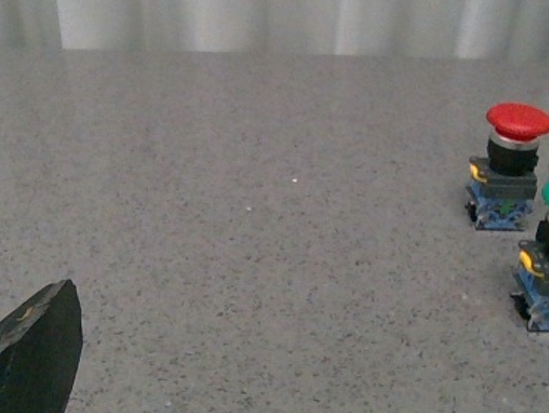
Prompt: Find the depth of the red-capped button seen at (514,163). (in m) Leave out the unit.
Response: 0.361

Prompt: Am I right that the point at (123,147) is closer to the camera than the point at (207,366), or not? Answer yes or no.
Response: No

Prompt: From the camera, how far is the point at (176,369), in m? Leave out the unit.
Response: 0.281

